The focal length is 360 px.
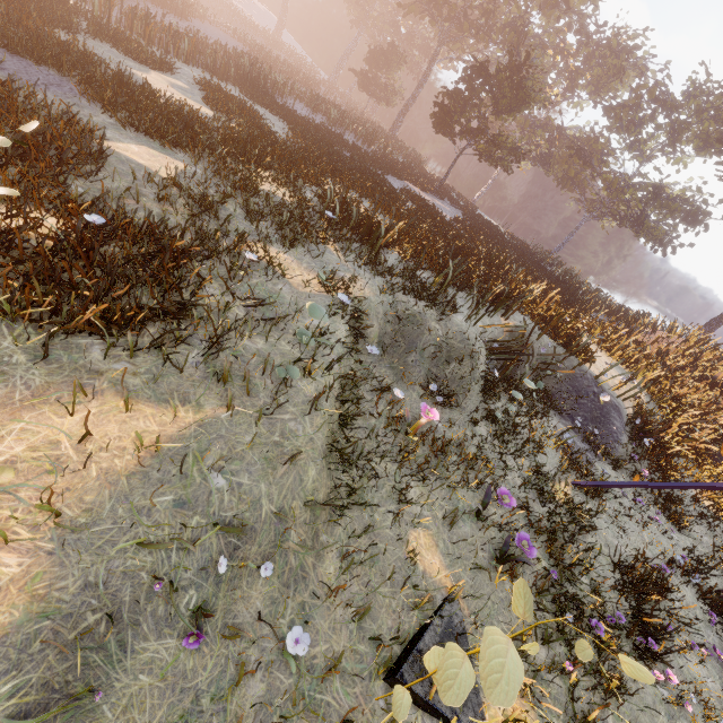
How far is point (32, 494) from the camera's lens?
2438 mm

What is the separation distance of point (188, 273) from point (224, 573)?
151 inches

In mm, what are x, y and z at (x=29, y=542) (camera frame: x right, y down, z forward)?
(-2076, 1135, 2264)

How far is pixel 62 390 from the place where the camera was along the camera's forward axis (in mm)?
3035

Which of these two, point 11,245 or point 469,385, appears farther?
point 469,385

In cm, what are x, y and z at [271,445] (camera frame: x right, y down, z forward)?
(-90, 85, 364)

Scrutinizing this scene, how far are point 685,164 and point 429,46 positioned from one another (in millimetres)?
35604

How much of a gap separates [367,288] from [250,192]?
3558 millimetres

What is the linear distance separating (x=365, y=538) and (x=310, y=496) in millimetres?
1412

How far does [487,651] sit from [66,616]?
265 cm

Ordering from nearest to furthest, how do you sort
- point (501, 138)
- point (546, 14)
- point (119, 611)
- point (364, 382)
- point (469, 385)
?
1. point (119, 611)
2. point (364, 382)
3. point (469, 385)
4. point (501, 138)
5. point (546, 14)

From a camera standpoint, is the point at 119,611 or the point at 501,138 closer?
the point at 119,611

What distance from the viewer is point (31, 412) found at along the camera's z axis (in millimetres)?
2795

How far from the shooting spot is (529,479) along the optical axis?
7543 millimetres

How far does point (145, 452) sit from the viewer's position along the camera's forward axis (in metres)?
3.00

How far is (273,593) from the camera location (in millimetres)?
3502

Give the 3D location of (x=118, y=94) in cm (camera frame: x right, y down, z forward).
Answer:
(-583, -640, 866)

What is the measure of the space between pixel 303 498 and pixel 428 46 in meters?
63.3

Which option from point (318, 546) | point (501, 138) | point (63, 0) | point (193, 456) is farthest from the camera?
point (501, 138)

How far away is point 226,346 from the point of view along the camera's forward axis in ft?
14.4

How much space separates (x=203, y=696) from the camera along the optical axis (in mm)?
2930

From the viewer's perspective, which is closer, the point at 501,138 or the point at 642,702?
the point at 642,702

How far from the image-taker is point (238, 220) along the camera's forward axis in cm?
707
